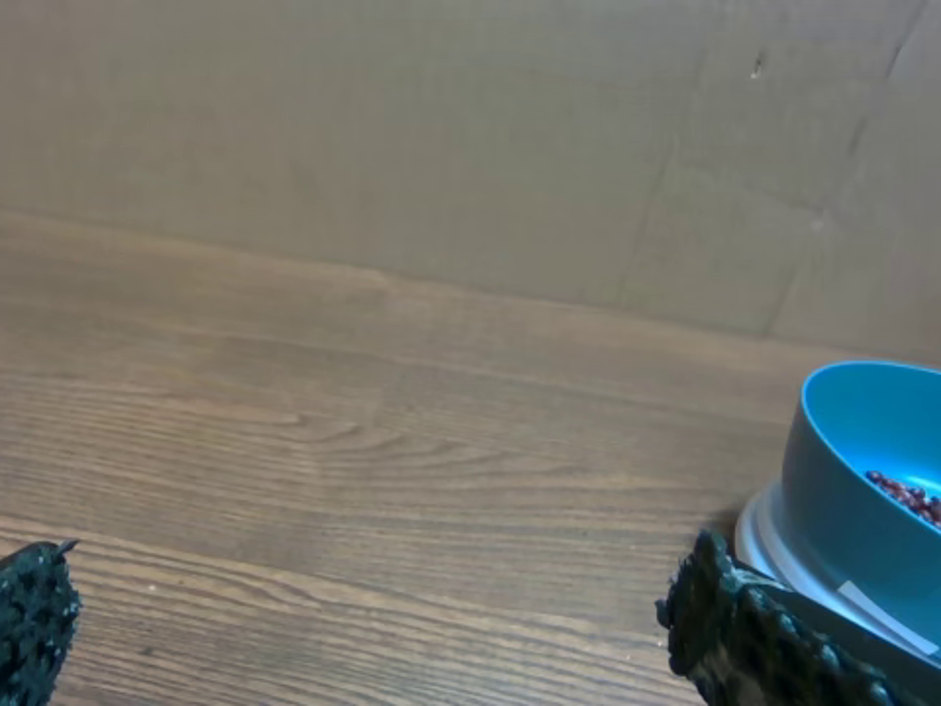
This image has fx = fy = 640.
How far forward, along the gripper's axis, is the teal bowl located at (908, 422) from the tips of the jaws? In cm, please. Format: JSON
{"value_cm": 22.0}
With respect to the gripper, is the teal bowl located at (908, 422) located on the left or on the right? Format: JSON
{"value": "right"}
